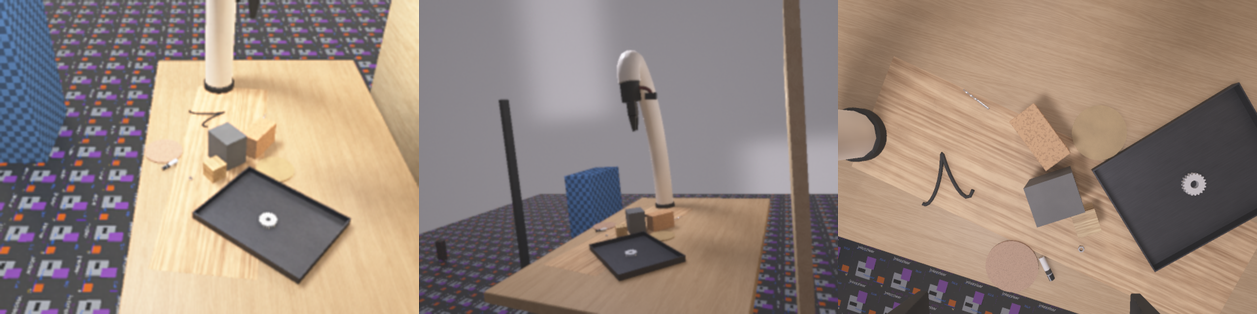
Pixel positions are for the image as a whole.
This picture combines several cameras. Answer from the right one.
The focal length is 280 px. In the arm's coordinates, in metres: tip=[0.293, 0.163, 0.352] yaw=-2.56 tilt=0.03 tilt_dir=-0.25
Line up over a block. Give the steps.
Block: pixel (1054, 197)
Spot straight below the gripper: (1054, 170)
Error right in the picture: about 0.002 m
Error up in the picture: about -0.026 m
Picture right, in the arm's axes = (cos(yaw), sin(yaw)) = (cos(-2.56), sin(-2.56)) = (-0.836, -0.549)
Picture up, in the arm's axes = (-sin(yaw), cos(yaw)) = (0.549, -0.836)
Move = error right * picture right + error up * picture up = 0.002 * (-0.836, -0.549) + (-0.026) * (0.549, -0.836) = (-0.016, 0.021) m
Goal = tip + move = (0.293, 0.163) + (-0.016, 0.021) = (0.277, 0.184) m
Distance to move = sqrt((-0.016)^2 + 0.021^2) = 0.026 m
Lined up to begin with (within 0.02 m)? 0.026 >= 0.02, so no
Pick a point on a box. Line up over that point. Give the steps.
Box: pixel (1040, 137)
Spot straight below the gripper: (1054, 170)
Error right in the picture: about -0.018 m
Error up in the picture: about 0.058 m
Picture right, in the arm's axes = (cos(yaw), sin(yaw)) = (cos(-2.56), sin(-2.56)) = (-0.836, -0.549)
Picture up, in the arm's axes = (-sin(yaw), cos(yaw)) = (0.549, -0.836)
Move = error right * picture right + error up * picture up = -0.018 * (-0.836, -0.549) + 0.058 * (0.549, -0.836) = (0.047, -0.039) m
Goal = tip + move = (0.293, 0.163) + (0.047, -0.039) = (0.340, 0.124) m
Distance to move = sqrt(0.047^2 + (-0.039)^2) = 0.061 m
Lined up to begin with (within 0.02 m)? 0.061 >= 0.02, so no
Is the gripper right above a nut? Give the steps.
Nut: pixel (1080, 246)
Spot straight below the gripper: (1054, 170)
Error right in the picture: about 0.046 m
Error up in the picture: about -0.128 m
Picture right, in the arm's axes = (cos(yaw), sin(yaw)) = (cos(-2.56), sin(-2.56)) = (-0.836, -0.549)
Picture up, in the arm's axes = (-sin(yaw), cos(yaw)) = (0.549, -0.836)
Move = error right * picture right + error up * picture up = 0.046 * (-0.836, -0.549) + (-0.128) * (0.549, -0.836) = (-0.109, 0.082) m
Goal = tip + move = (0.293, 0.163) + (-0.109, 0.082) = (0.184, 0.245) m
Distance to move = sqrt((-0.109)^2 + 0.082^2) = 0.136 m
Lined up (within 0.02 m)? 0.136 >= 0.02, so no
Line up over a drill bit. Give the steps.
Drill bit: pixel (977, 99)
Spot straight below the gripper: (1054, 170)
Error right in the picture: about -0.126 m
Error up in the picture: about 0.118 m
Picture right, in the arm's axes = (cos(yaw), sin(yaw)) = (cos(-2.56), sin(-2.56)) = (-0.836, -0.549)
Picture up, in the arm's axes = (-sin(yaw), cos(yaw)) = (0.549, -0.836)
Move = error right * picture right + error up * picture up = -0.126 * (-0.836, -0.549) + 0.118 * (0.549, -0.836) = (0.170, -0.029) m
Goal = tip + move = (0.293, 0.163) + (0.170, -0.029) = (0.463, 0.134) m
Distance to move = sqrt(0.170^2 + (-0.029)^2) = 0.172 m
Lined up to begin with (within 0.02 m)? 0.172 >= 0.02, so no
